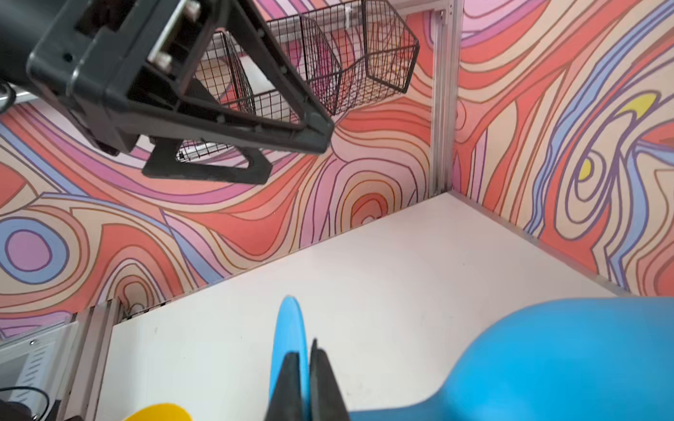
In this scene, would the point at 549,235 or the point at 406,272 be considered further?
the point at 549,235

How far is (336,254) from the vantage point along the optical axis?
62.1cm

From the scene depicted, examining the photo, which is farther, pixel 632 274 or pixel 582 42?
pixel 632 274

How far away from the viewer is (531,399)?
4.42 inches

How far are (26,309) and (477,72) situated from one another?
910mm

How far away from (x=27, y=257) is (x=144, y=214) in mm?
188

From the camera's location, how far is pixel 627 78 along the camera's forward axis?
0.449 m

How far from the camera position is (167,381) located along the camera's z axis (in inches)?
17.45

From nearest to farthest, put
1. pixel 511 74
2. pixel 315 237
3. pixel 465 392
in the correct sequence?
pixel 465 392, pixel 511 74, pixel 315 237

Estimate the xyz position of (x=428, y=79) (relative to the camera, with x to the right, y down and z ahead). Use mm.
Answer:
(185, -258, 680)

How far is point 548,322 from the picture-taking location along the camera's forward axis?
0.135 meters

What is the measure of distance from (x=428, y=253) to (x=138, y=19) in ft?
1.880

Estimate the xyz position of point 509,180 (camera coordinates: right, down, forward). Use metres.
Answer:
(0.321, -0.056, 0.652)

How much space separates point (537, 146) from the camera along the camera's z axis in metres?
0.584

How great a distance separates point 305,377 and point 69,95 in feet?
0.321

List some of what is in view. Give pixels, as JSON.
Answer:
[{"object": "blue wine glass", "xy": [606, 376]}]

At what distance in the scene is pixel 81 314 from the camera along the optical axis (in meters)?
0.552

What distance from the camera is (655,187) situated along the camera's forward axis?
0.465m
